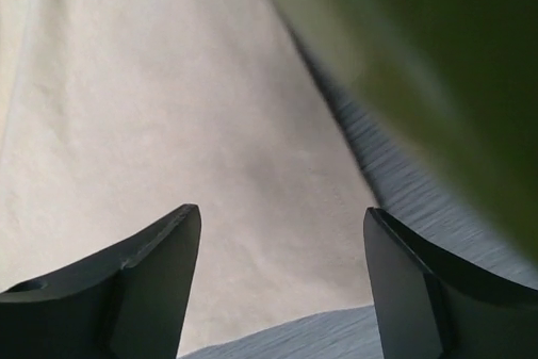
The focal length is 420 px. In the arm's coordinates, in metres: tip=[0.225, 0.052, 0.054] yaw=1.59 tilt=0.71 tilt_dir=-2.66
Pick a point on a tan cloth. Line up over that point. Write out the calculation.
Tan cloth: pixel (129, 81)
Where the gripper would land: (317, 183)
Offset right in the image ≈ -0.100 m
Offset up in the image ≈ 0.044 m
Image right, in the arm's axes = (cos(yaw), sin(yaw)) = (cos(1.59), sin(1.59)) = (-0.019, 1.000)
Image up, in the arm's axes = (-sin(yaw), cos(yaw)) = (-1.000, -0.019)
Move = offset right * image right + offset up * image up = -0.100 * (-0.019, 1.000) + 0.044 * (-1.000, -0.019) = (-0.042, -0.101) m
New position = tip + move = (0.225, 0.052) + (-0.042, -0.101) = (0.183, -0.049) m
Length of the move = sqrt((-0.042)^2 + (-0.101)^2) = 0.109 m
Lined up already (within 0.02 m)? 0.109 >= 0.02, so no
